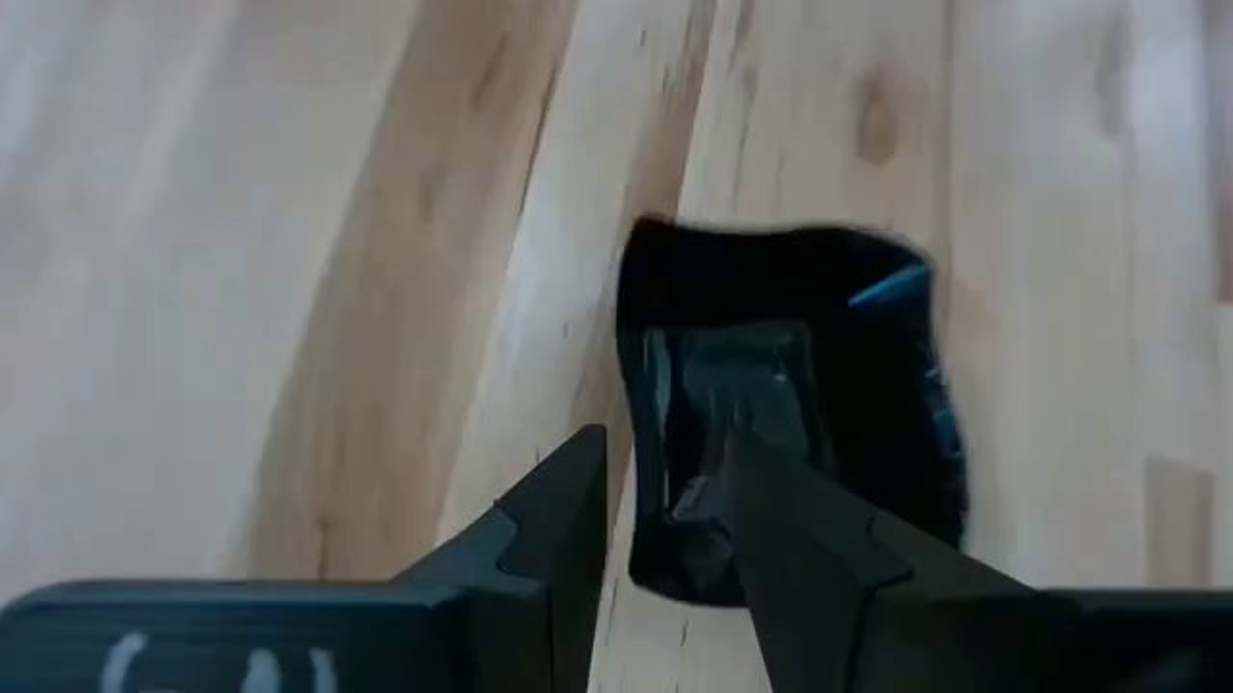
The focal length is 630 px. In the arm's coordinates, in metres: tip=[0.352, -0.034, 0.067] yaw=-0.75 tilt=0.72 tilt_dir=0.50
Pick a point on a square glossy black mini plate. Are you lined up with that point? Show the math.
Square glossy black mini plate: at (848, 387)
Where the gripper would land if lowered straight down: (594, 497)
Error right in the picture ≈ 0.065 m
Error up in the picture ≈ 0.029 m
Picture right, in the arm's axes = (cos(yaw), sin(yaw)) = (cos(-0.75), sin(-0.75)) = (0.732, -0.682)
Picture up, in the arm's axes = (-sin(yaw), cos(yaw)) = (0.682, 0.732)
Move = error right × picture right + error up × picture up = 0.065 × (0.732, -0.682) + 0.029 × (0.682, 0.732) = (0.067, -0.023) m
New position = tip + move = (0.352, -0.034) + (0.067, -0.023) = (0.419, -0.057) m
Distance to move = √(0.067² + (-0.023)²) = 0.071 m
Lined up (within 0.02 m)? 0.071 ≥ 0.02, so no
